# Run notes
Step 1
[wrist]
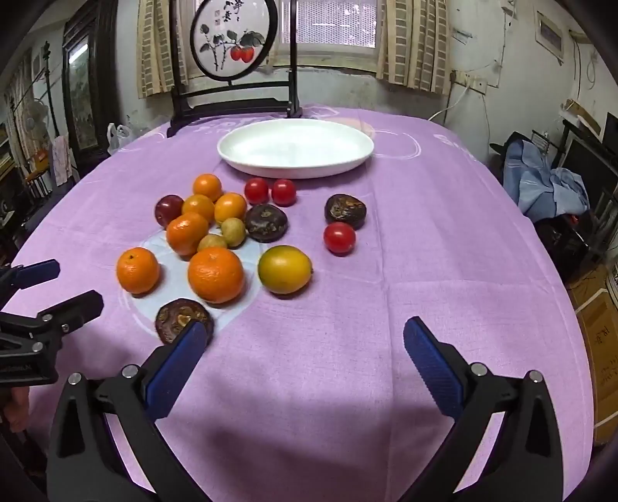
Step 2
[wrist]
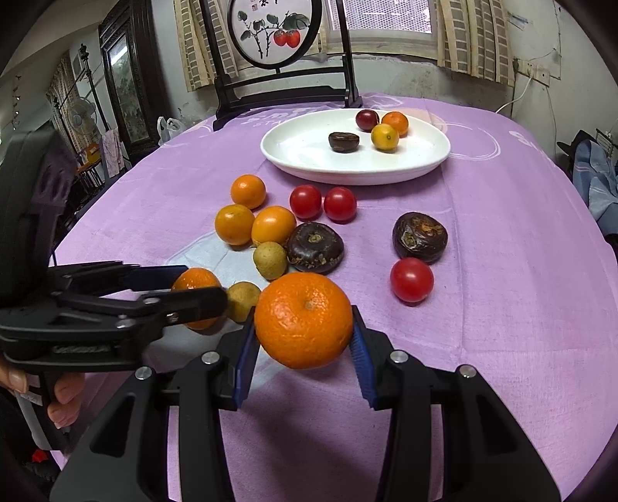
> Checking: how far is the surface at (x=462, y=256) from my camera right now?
roughly 0.161 m
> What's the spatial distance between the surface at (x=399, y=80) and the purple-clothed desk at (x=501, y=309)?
roughly 1.088 m
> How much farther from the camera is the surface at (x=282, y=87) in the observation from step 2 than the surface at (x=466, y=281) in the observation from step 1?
0.820 m
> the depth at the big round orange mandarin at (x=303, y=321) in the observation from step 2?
roughly 0.091 m
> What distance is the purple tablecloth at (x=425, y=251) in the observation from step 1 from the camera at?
roughly 0.214 m
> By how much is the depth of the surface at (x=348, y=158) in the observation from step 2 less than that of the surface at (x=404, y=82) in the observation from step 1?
0.418 m
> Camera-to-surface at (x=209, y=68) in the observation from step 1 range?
roughly 0.461 m
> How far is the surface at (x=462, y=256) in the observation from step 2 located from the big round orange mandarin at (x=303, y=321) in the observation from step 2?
roughly 0.147 m
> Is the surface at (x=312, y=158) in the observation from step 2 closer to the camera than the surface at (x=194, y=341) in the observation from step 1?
nope
